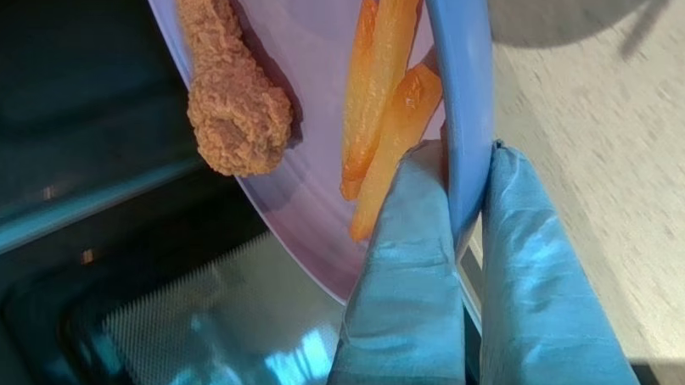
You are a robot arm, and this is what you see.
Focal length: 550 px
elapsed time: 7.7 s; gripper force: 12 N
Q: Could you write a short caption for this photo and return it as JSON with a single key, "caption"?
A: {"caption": "A gripper holding a plate of fried chicken and fries"}
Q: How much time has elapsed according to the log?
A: 7.7 s
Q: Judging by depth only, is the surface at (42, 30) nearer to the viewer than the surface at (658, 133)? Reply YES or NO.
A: NO
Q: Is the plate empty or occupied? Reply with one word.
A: Occupied
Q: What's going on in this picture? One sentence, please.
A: A gripper with blue-covered fingers holds the rim of a plate carrying a piece of fried chicken and some fries, with a pale surface on one side and a dark, glossy appliance-like object on the other.
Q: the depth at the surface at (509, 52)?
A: In camera coordinates, the surface at (509, 52) has a depth of 269 mm.
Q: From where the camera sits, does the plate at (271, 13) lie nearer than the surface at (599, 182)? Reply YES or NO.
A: YES
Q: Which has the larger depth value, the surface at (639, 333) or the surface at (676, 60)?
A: Comparing how far the surface at (639, 333) and the surface at (676, 60) are from the camera, the farther is the surface at (639, 333).
